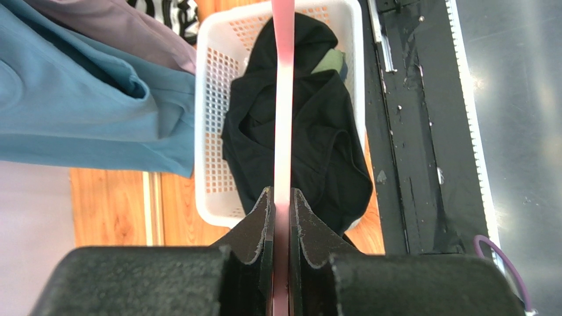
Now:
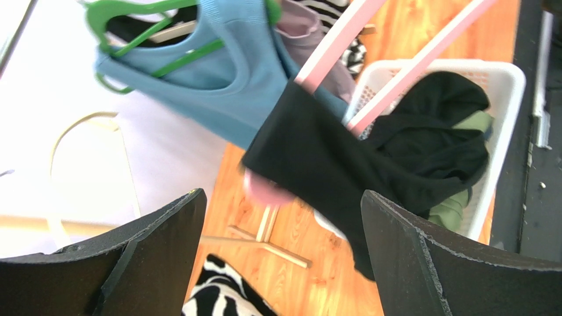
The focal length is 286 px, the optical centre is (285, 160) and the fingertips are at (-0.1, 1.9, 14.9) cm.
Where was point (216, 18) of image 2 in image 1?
out of view
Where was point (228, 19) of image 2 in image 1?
out of view
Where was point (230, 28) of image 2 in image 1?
out of view
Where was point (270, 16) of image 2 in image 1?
out of view
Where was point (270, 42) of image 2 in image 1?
[13, 18]
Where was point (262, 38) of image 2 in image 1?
out of view
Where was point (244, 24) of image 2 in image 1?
out of view
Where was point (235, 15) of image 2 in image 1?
out of view
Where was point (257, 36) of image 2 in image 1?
out of view
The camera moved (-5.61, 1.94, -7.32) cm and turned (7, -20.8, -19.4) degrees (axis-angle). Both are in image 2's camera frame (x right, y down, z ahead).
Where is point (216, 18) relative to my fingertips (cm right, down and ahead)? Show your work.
Match in image 1: out of view, so can't triangulate
Estimated depth ≈ 31.8 cm
Right of the camera ≈ -7.7 cm
Down from the camera ≈ -16.0 cm
Offset = (right, down, depth) - fingertips = (-7.7, -16.0, 31.8) - (-0.1, 1.9, 14.9) = (-7.6, -17.9, 16.9) cm
Between the fingers? no
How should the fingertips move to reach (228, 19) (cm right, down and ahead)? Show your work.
Match in image 1: out of view, so can't triangulate
Estimated depth ≈ 31.9 cm
Right of the camera ≈ -6.4 cm
Down from the camera ≈ -15.9 cm
Offset = (right, down, depth) - fingertips = (-6.4, -15.9, 31.9) - (-0.1, 1.9, 14.9) = (-6.3, -17.8, 17.0) cm
Between the fingers? no
